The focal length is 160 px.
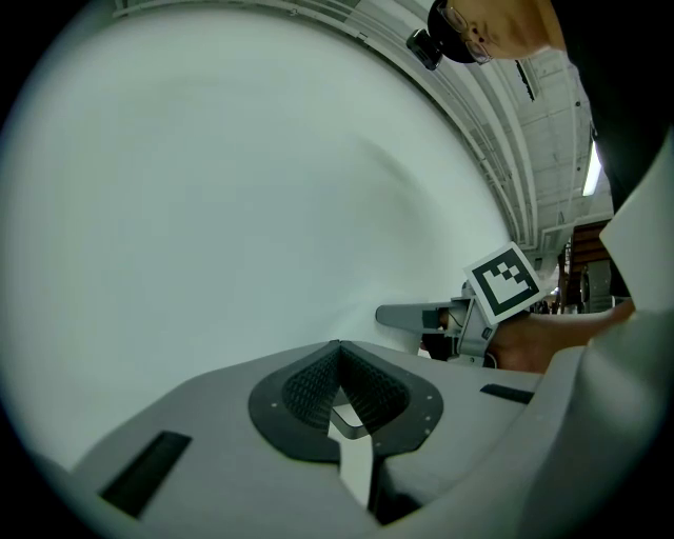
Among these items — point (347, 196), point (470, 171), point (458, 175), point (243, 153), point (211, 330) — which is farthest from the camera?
point (470, 171)

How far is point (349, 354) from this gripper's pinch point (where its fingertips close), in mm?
15

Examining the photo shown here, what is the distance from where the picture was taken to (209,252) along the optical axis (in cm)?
15.8

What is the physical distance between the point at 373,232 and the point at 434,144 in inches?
28.57

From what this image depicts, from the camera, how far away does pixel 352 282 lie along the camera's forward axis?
0.25 m

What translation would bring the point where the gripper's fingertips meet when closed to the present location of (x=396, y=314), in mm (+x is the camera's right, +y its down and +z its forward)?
(71, 9, 93)

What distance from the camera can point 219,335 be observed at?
0.15 meters

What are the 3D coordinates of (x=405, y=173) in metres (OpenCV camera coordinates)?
(0.188, -0.263, 0.382)

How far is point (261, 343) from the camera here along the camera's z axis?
0.17m

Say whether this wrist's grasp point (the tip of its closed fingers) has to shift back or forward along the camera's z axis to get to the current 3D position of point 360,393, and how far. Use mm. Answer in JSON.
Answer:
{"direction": "back", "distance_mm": 27}

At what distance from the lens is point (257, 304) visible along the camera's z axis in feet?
0.59

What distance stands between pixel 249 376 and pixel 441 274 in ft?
1.55

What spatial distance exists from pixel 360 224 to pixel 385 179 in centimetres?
15.7

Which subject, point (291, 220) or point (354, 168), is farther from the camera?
point (354, 168)

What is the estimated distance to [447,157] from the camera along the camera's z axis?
2.071 feet

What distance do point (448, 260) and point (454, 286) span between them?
0.09m

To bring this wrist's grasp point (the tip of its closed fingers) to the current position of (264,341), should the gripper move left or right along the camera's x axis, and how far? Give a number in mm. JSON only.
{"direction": "left", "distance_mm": 99}

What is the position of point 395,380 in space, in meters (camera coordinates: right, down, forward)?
(0.026, 0.052, 0.062)

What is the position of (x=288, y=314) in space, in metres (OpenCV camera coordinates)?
(-0.065, 0.060, 0.196)

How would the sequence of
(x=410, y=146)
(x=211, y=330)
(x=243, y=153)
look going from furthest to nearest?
1. (x=410, y=146)
2. (x=243, y=153)
3. (x=211, y=330)

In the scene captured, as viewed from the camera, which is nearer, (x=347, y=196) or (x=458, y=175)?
(x=347, y=196)

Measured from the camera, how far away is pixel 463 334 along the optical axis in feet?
0.47

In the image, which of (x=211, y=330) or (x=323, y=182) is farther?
(x=323, y=182)

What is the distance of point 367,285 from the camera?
10.36 inches

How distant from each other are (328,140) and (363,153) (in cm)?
8.9

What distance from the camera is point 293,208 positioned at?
0.712 feet

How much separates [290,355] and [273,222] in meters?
0.17
